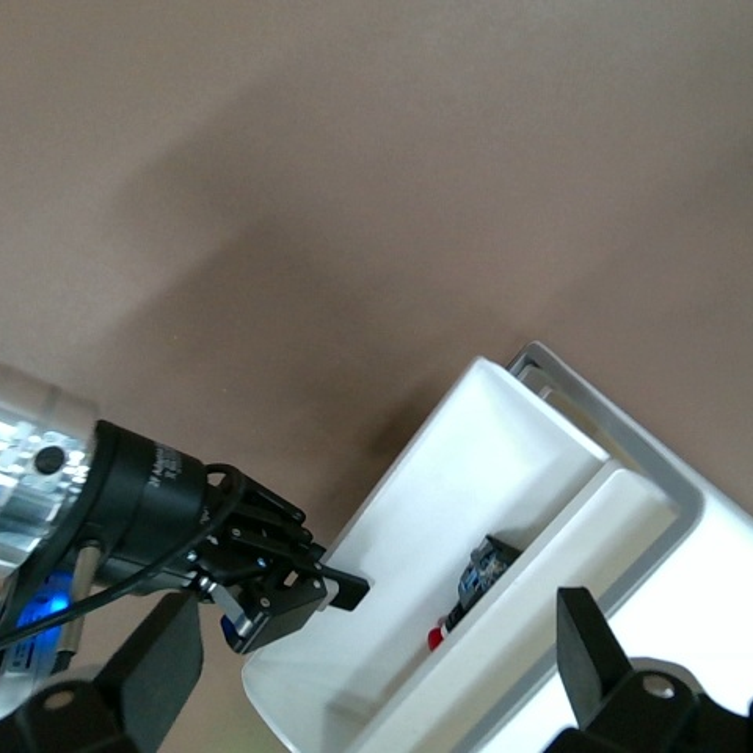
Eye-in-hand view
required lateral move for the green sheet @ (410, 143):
no green sheet in view
